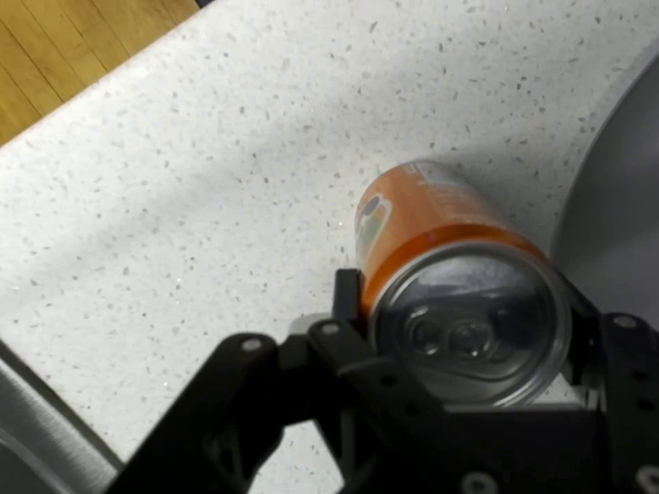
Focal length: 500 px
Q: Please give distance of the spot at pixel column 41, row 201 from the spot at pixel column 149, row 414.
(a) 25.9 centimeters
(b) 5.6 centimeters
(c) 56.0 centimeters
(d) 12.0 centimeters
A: (d)
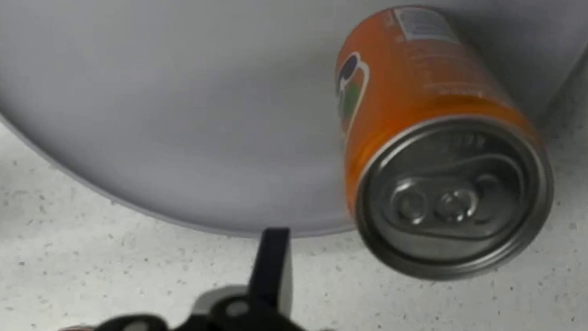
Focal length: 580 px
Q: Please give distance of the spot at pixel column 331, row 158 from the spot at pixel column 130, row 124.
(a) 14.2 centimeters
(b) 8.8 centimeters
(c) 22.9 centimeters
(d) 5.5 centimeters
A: (b)
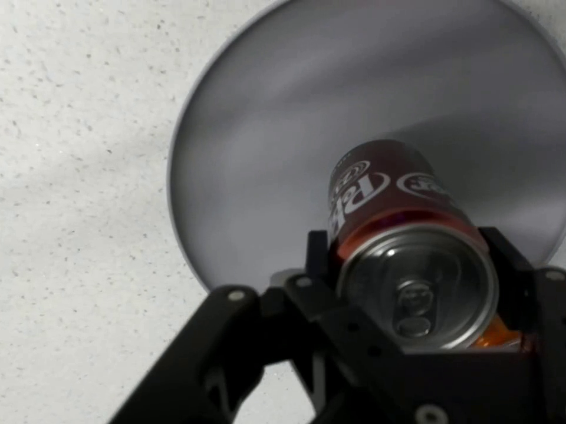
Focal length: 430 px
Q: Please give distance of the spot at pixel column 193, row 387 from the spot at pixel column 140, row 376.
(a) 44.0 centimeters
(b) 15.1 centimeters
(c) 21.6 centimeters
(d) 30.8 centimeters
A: (d)
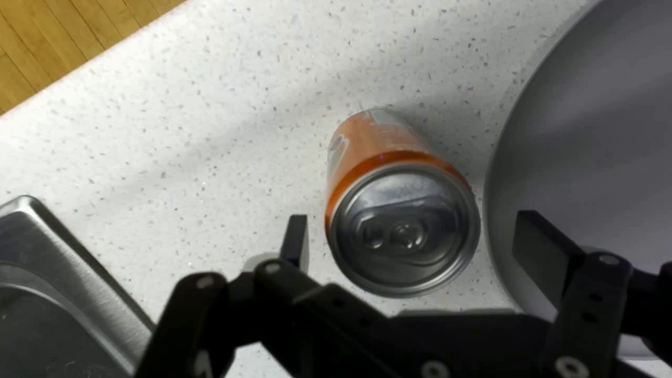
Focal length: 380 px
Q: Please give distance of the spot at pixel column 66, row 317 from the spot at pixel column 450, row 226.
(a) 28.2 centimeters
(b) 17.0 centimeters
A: (a)
